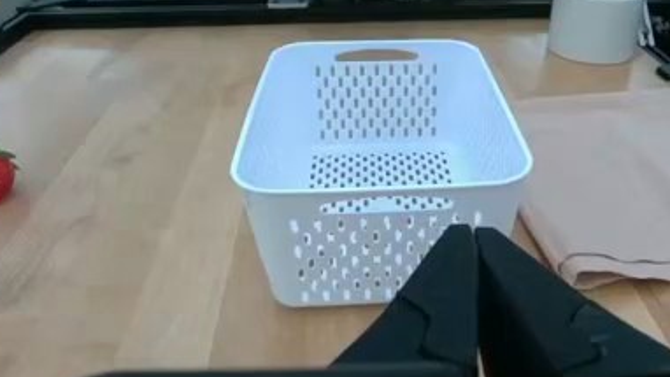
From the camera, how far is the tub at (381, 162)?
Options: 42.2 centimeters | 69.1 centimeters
42.2 centimeters
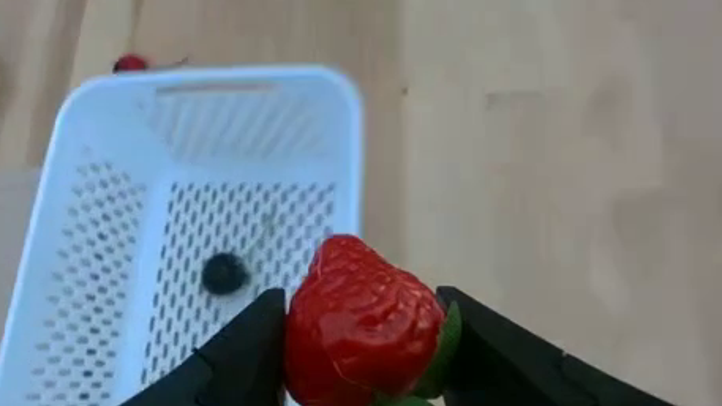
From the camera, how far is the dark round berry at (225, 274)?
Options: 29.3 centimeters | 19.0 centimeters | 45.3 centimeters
29.3 centimeters
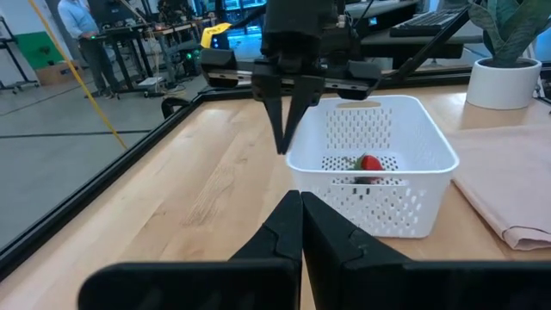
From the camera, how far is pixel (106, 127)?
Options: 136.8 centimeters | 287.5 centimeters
287.5 centimeters
